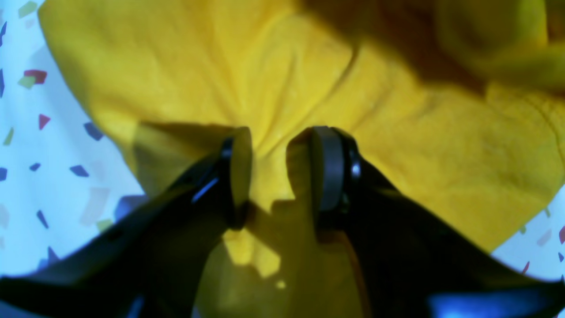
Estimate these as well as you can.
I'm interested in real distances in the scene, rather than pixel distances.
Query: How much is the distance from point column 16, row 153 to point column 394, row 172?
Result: Roughly 16.8 centimeters in a straight line.
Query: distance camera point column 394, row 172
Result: I'd estimate 11.5 centimeters.
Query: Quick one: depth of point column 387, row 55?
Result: 12.6 centimeters.
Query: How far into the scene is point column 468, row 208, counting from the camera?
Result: It's 11.4 centimeters away.
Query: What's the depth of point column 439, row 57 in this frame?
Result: 12.9 centimeters, roughly.
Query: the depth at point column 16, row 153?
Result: 10.0 centimeters.
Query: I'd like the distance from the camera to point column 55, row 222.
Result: 9.9 centimeters, roughly.
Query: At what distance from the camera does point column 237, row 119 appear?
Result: Looks like 11.4 centimeters.
